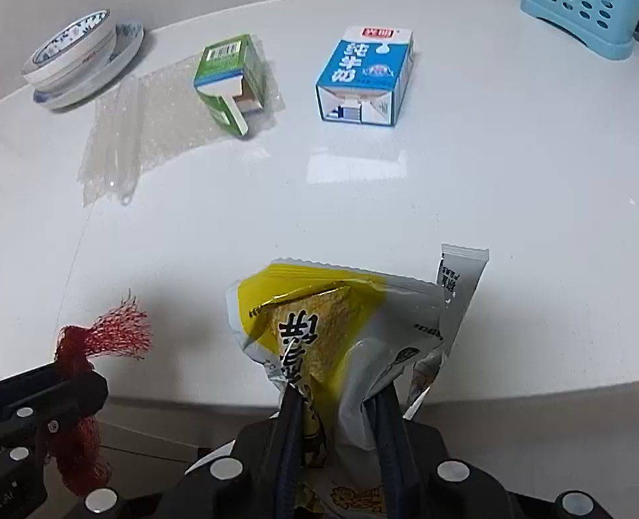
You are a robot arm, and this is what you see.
Question: How far is the surface at <428, 96> from where the picture was taken in millimeters? Roughly is fine. Don't use digits.
Answer: three hundred forty-five millimetres

Question: Report the point-to-point distance between the surface at <24, 496> and the surface at <565, 509>. Give it in millimeters. Roughly is fine. Don't use digits.
Answer: one hundred thirty-five millimetres

Question: For the log: distance between the surface at <362, 2> and the surface at <16, 207> in millimeters? Roughly is fine. Don't use digits.
Answer: five hundred four millimetres

